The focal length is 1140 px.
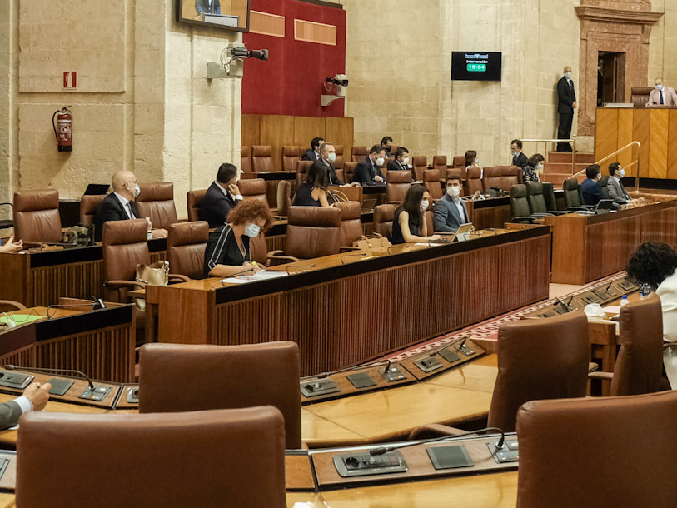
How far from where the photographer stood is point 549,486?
84.3 inches

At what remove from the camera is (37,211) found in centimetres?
807

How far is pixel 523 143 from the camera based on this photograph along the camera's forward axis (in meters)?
17.6

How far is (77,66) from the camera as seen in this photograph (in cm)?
1149

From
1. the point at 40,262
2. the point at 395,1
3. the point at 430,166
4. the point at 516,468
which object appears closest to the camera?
the point at 516,468

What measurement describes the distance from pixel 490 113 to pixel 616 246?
17.6ft

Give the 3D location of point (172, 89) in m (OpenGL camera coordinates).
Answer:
(-1.63, 1.62, -11.14)

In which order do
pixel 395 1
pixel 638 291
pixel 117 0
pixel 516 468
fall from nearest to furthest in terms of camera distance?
pixel 516 468, pixel 638 291, pixel 117 0, pixel 395 1

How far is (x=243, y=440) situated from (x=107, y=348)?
4.10 m

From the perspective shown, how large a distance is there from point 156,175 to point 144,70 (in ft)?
3.42

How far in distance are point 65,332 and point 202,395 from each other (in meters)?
2.57

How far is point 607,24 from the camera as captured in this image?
62.9 ft

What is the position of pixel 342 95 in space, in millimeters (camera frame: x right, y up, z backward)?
(66, 2552, -18158)

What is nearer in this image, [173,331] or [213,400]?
[213,400]

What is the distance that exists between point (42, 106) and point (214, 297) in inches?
246

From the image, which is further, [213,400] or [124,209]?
[124,209]

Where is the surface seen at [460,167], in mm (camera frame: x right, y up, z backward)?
(1659, 1185, -15512)

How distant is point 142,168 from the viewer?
1121 centimetres

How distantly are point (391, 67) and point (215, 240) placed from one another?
38.5 ft

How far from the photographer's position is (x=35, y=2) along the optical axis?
11728 millimetres

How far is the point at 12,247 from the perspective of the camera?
7.37m

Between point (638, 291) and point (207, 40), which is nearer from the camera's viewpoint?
point (638, 291)

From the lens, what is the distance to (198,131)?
11.5m
